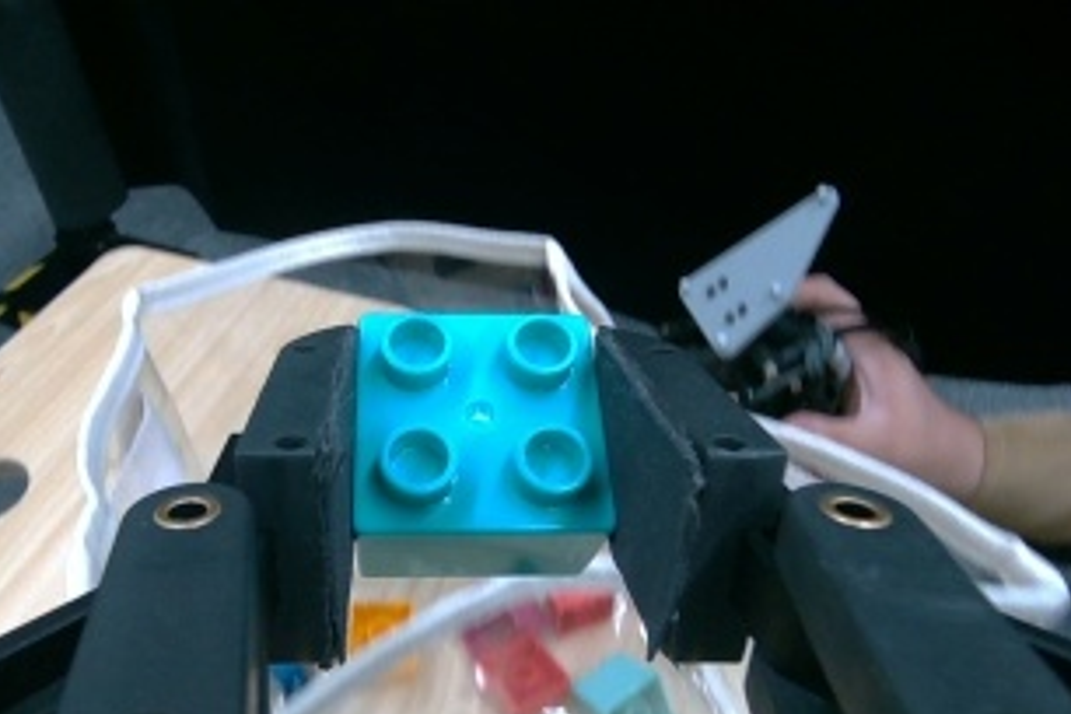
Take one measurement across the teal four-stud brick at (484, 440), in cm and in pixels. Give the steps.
True size ≈ 4.2 cm
Edge pixels: (484, 313), (484, 575)
Size in pixels = 575 − 313 = 262 px
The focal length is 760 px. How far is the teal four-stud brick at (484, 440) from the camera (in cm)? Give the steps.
Distance = focal length × true size ÷ size in pixels = 760 × 4.2 ÷ 262 = 12.2 cm
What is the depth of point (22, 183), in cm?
202.7
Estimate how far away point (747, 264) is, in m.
0.367
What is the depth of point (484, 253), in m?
0.298
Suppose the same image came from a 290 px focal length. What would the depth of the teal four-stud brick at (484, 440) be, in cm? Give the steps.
Distance = focal length × true size ÷ size in pixels = 290 × 4.2 ÷ 262 = 4.6 cm
